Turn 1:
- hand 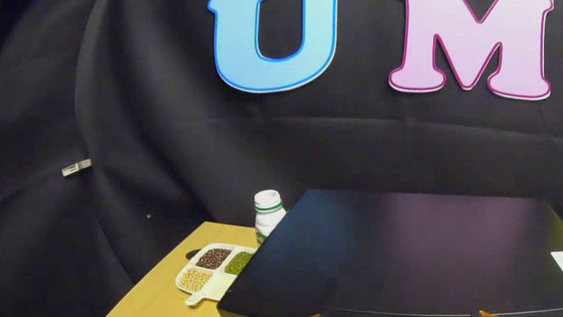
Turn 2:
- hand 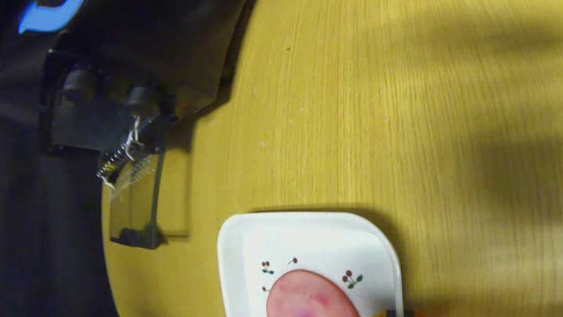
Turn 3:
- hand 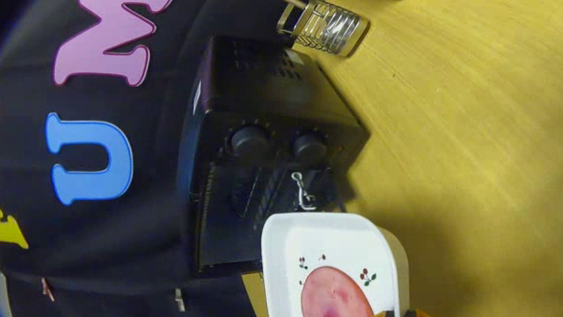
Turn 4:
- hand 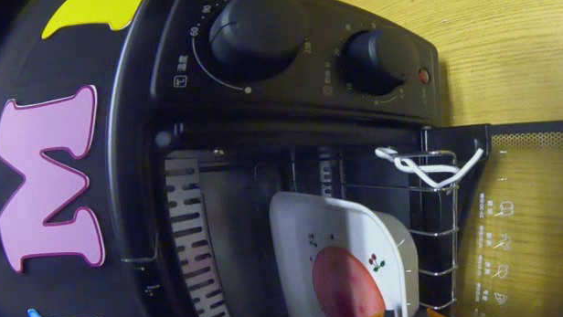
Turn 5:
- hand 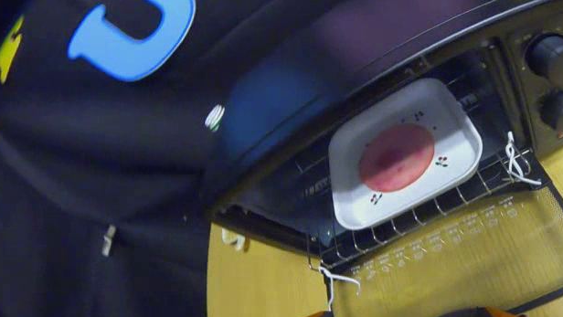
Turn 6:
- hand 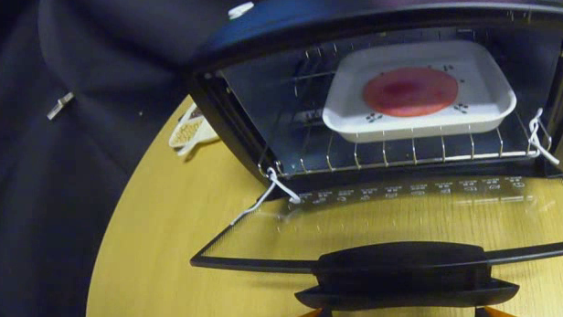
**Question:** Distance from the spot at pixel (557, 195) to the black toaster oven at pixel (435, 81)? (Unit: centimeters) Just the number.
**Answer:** 13.2

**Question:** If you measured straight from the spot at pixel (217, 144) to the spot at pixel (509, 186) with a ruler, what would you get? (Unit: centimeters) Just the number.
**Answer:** 32.8

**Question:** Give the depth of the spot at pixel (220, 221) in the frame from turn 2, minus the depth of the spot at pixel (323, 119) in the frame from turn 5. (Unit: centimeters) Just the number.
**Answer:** 11.0

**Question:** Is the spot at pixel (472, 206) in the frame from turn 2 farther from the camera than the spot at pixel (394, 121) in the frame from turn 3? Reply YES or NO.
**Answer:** NO

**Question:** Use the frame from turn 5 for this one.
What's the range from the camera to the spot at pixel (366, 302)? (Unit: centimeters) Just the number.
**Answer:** 23.4

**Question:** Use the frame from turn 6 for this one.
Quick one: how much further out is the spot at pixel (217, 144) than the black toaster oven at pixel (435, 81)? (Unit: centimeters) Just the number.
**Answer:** 18.9

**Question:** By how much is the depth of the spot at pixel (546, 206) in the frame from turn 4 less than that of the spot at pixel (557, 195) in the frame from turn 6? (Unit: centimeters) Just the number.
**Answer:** 4.3

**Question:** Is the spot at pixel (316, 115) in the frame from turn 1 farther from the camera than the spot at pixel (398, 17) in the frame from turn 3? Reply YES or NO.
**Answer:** YES

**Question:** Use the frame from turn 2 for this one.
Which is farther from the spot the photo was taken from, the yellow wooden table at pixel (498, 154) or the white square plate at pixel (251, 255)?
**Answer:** white square plate

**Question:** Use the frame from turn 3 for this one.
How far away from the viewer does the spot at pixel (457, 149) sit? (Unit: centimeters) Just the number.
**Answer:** 17.3

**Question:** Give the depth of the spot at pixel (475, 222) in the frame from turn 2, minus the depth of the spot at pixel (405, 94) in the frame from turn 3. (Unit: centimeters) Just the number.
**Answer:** -10.7

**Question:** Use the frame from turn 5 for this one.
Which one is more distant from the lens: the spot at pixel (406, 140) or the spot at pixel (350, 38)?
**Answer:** spot at pixel (406, 140)

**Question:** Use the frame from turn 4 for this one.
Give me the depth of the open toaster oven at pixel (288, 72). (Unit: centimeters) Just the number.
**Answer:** 10.1

